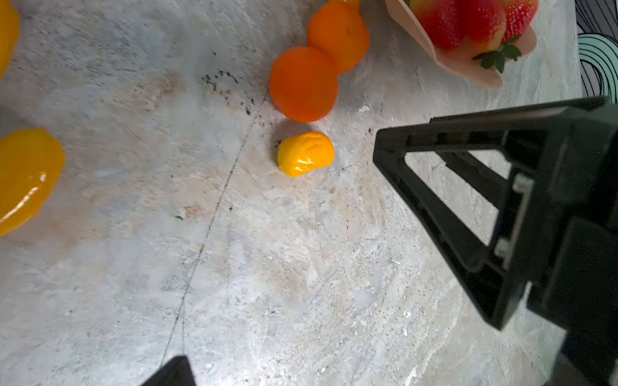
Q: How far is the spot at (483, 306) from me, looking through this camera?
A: Roughly 113 millimetres
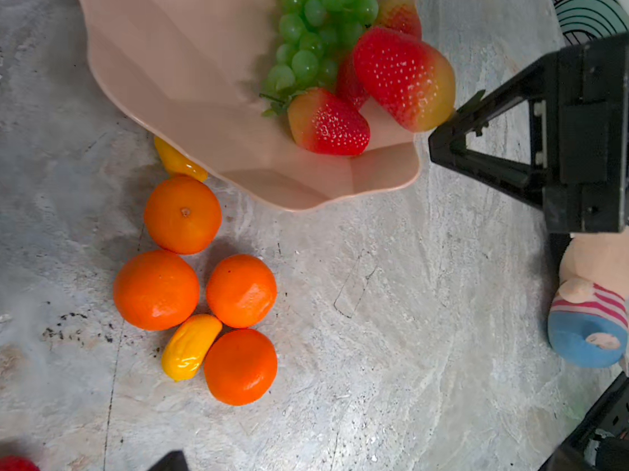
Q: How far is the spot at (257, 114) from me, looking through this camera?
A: Roughly 290 millimetres
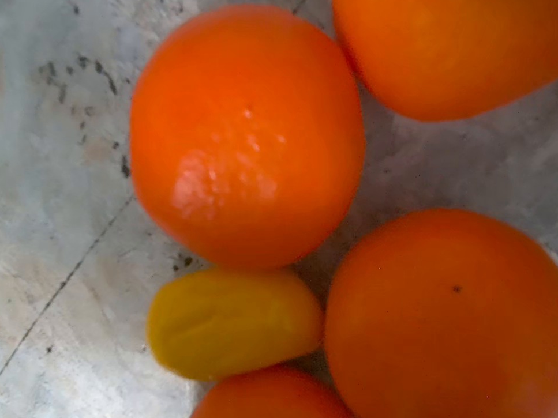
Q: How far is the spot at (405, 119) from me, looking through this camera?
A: Roughly 85 millimetres
